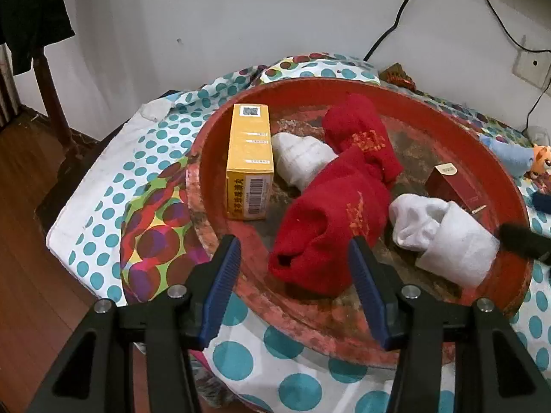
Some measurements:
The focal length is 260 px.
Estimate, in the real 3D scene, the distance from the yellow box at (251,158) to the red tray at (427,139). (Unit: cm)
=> 25.6 cm
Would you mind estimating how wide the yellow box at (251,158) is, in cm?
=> 3.0 cm
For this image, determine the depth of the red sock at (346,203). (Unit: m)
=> 0.148 m
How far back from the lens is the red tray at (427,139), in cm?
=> 31.8 cm
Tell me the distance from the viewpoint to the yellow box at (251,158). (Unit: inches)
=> 6.7 in
